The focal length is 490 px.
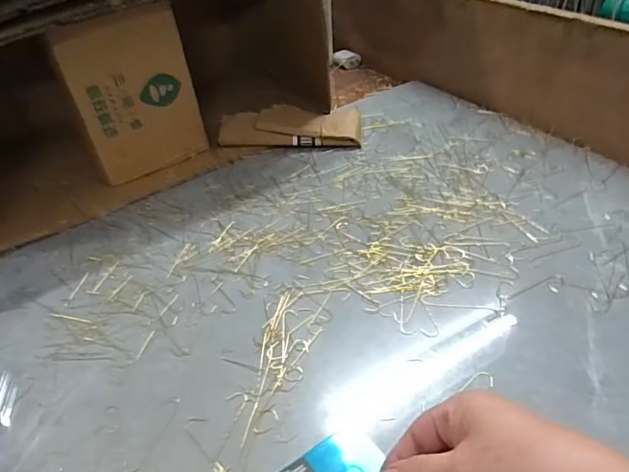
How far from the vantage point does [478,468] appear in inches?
9.44

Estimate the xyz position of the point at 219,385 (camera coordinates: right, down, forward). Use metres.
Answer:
(-0.078, 0.122, 0.395)

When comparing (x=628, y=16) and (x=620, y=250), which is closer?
(x=620, y=250)

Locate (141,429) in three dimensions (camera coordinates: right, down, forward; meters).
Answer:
(-0.133, 0.149, 0.366)

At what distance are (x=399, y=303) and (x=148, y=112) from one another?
1.332ft

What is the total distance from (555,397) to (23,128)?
2.490 feet

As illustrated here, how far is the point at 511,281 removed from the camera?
0.47 m

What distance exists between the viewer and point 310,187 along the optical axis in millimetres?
612

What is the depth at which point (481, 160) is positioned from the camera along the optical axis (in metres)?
0.64

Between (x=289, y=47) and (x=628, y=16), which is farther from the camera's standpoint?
(x=628, y=16)

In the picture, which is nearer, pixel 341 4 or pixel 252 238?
pixel 252 238

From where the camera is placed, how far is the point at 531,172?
612mm

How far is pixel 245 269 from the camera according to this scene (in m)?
0.50

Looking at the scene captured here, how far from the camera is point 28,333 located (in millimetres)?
451

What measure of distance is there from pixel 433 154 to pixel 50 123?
57.5 cm

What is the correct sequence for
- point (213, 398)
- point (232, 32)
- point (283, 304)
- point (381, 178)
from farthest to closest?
point (232, 32) > point (381, 178) > point (283, 304) > point (213, 398)

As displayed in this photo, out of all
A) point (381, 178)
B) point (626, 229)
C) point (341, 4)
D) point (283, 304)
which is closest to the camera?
point (283, 304)

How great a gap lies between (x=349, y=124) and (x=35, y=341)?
47.8 centimetres

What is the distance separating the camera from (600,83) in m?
0.61

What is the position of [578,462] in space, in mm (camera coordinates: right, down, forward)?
(116, 100, 225)

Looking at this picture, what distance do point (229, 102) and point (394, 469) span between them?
0.61 metres

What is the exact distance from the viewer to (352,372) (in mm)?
399

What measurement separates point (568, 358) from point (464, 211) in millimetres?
203
